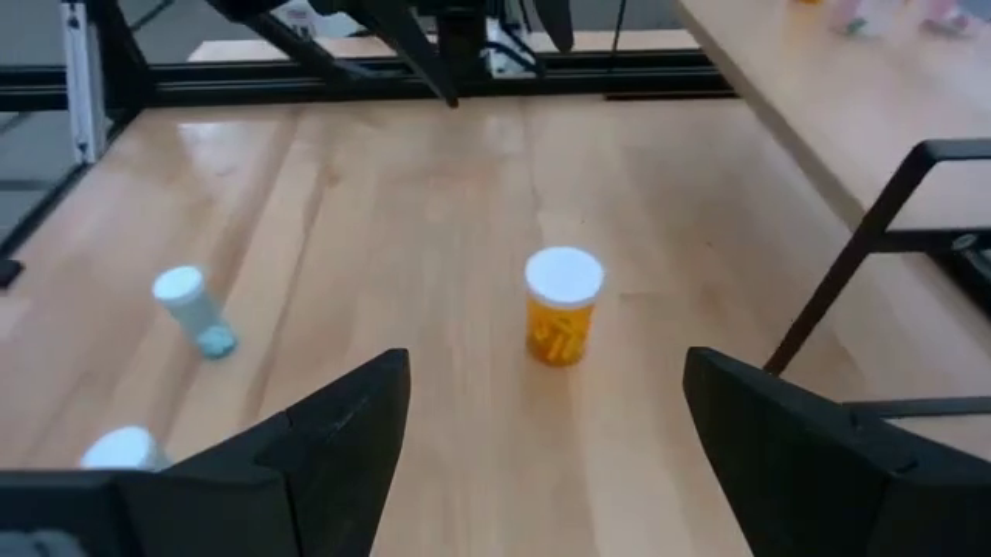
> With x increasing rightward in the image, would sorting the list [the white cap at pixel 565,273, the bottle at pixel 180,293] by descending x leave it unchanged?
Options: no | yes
yes
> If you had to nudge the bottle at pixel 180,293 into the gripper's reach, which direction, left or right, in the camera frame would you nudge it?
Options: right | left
right
